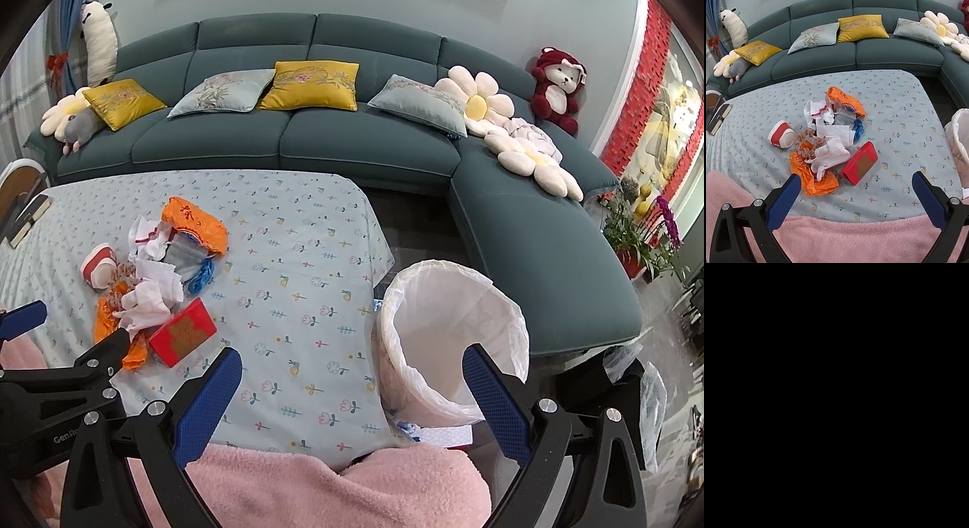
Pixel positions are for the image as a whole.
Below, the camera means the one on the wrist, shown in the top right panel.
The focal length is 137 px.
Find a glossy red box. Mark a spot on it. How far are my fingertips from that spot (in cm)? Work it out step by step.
Where the fingertips would meet: at (855, 168), depth: about 13.1 cm
Glossy red box: at (860, 163), depth: about 29.0 cm
Forward = object depth - fingertip depth = 29.0 - 13.1 = 15.9 cm
Right of the fingertips: about 1.0 cm
Down from the fingertips: about 3.0 cm
Total distance = sqrt(forward^2 + right^2 + down^2) = sqrt(15.9^2 + 1.0^2 + 3.0^2) = 16.2 cm
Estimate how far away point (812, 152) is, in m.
0.315
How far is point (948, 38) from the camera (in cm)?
92.3
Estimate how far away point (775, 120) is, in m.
0.443
